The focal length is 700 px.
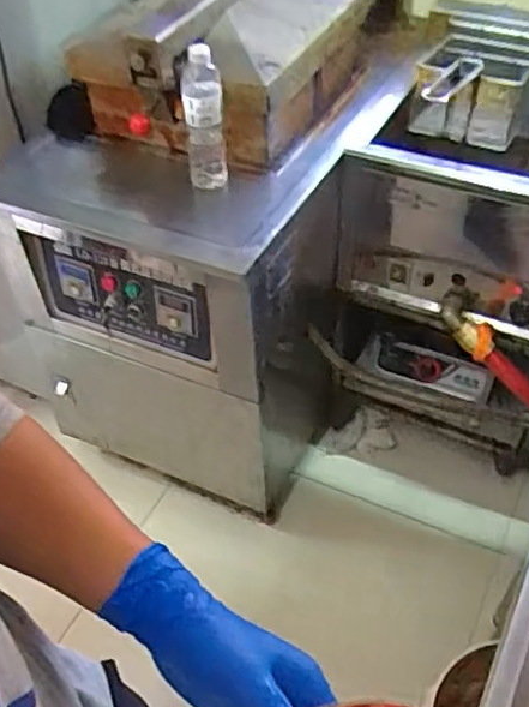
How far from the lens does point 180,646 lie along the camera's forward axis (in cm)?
39.8

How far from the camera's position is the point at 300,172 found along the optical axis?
4.529ft

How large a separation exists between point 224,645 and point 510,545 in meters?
1.506

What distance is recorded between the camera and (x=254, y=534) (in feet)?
5.788

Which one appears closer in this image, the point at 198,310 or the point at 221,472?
the point at 198,310

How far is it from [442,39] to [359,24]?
0.757 feet

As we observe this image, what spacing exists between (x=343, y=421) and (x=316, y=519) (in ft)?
0.885

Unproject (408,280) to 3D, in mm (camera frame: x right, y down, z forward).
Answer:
(309, -153, 1540)

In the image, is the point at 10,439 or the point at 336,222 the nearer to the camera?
the point at 10,439

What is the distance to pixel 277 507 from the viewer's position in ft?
6.050

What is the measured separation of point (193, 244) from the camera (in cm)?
119.8

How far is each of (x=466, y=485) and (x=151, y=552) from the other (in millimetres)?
1622

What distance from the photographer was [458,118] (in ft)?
4.691

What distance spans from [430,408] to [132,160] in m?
0.924

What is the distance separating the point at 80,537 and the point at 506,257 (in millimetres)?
1180

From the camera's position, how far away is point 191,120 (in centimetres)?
119.7

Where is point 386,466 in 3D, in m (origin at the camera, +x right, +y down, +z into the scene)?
(0.331, 0.307, 1.878)

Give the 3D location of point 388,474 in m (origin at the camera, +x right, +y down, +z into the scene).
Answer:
(0.334, 0.330, 1.876)

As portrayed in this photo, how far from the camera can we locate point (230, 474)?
1605 millimetres

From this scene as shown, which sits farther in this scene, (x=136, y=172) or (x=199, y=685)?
(x=136, y=172)

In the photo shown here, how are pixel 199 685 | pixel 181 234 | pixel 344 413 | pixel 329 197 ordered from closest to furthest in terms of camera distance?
pixel 199 685, pixel 181 234, pixel 329 197, pixel 344 413

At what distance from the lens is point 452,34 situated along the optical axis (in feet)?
5.282

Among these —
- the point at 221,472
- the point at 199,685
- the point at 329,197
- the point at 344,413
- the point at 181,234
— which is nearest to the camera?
the point at 199,685
